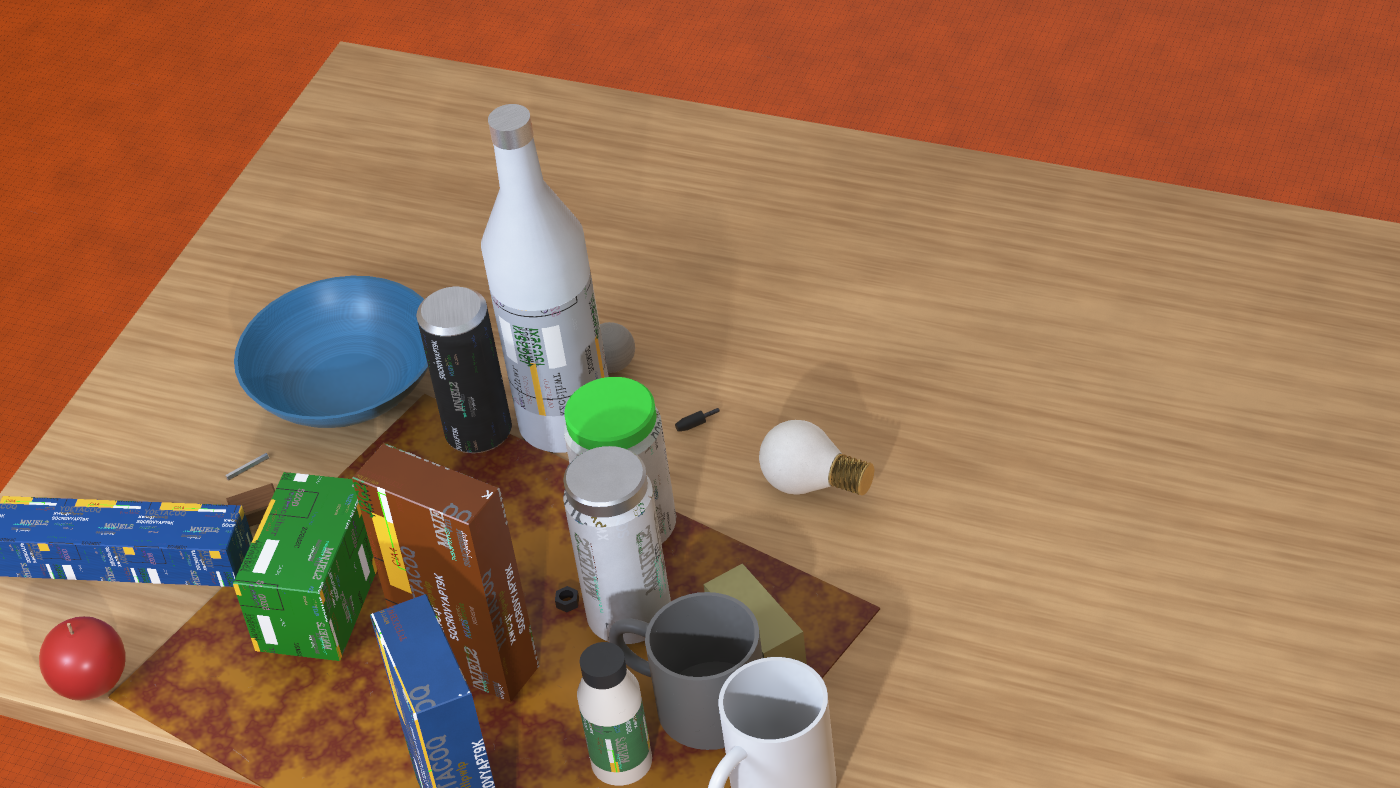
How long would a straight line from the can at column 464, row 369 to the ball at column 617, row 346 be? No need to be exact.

Just about 15 cm.

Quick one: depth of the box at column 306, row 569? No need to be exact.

It's about 193 cm away.

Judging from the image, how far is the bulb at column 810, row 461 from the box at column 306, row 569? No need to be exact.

Roughly 38 cm.

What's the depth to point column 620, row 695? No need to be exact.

That's 180 cm.

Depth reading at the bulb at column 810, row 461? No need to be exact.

It's 200 cm away.

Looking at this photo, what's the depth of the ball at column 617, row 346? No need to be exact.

Around 212 cm.

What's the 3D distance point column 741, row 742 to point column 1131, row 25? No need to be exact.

222 cm

